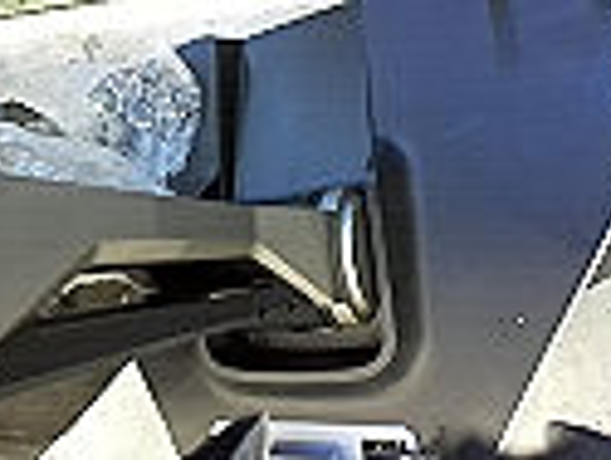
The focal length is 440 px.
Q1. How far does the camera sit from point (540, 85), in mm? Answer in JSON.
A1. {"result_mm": 358}

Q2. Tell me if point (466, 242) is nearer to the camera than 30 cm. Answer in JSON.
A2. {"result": false}

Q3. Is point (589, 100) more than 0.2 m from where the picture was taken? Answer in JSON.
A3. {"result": true}

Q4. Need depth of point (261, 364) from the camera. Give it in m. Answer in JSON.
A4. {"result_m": 0.445}

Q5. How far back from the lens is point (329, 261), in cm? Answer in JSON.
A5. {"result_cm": 35.5}

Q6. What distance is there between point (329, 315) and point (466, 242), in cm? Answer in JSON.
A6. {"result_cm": 13.1}

